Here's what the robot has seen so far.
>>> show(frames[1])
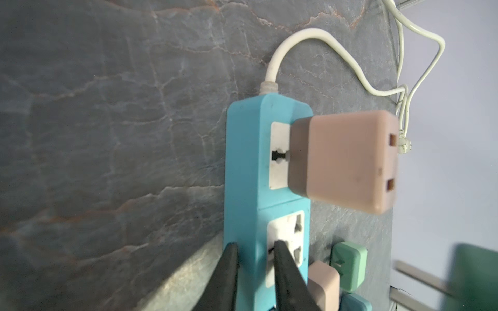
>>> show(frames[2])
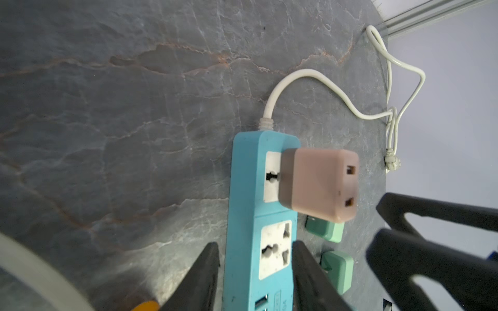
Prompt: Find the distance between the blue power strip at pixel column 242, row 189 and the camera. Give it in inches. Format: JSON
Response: {"answer_in": 5}

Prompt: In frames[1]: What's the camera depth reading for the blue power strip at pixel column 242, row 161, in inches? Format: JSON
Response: {"answer_in": 4}

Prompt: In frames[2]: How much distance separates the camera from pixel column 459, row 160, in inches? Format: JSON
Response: {"answer_in": 15}

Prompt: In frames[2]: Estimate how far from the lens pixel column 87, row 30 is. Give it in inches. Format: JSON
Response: {"answer_in": 3}

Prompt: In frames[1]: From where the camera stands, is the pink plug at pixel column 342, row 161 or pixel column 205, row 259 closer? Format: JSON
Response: {"answer": "pink plug at pixel column 342, row 161"}

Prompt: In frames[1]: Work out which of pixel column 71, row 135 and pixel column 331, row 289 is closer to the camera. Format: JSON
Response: {"answer": "pixel column 71, row 135"}

